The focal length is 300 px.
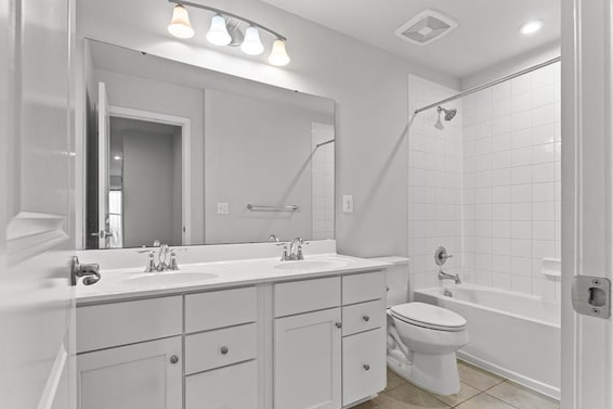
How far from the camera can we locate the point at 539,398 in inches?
74.0

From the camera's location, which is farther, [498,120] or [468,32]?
[498,120]

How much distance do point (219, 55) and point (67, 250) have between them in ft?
5.19

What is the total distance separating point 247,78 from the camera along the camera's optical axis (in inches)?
75.7

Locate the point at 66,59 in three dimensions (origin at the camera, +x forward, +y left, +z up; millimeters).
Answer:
(587, 469, 283)

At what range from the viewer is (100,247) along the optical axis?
146 centimetres

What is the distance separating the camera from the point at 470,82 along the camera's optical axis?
10.1 ft

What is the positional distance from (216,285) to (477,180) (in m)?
2.74

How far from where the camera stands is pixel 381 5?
6.78ft

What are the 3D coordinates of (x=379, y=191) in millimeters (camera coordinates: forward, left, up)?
(2494, -598, 105)

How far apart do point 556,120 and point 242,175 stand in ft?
8.21

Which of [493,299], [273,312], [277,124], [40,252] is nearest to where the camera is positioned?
[40,252]

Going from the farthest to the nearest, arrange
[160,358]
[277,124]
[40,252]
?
[277,124], [160,358], [40,252]

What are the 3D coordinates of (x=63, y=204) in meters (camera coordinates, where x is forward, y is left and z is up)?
(0.54, 0.44, 0.00)

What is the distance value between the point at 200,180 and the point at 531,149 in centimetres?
269

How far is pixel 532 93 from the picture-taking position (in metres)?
2.62

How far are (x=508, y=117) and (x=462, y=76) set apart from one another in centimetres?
66

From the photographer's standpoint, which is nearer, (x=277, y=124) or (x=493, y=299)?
(x=277, y=124)

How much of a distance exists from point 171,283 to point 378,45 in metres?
2.36

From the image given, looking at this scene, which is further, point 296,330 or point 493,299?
point 493,299

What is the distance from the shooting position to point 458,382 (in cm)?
194

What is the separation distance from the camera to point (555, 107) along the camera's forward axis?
97.2 inches

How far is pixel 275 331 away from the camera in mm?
1388
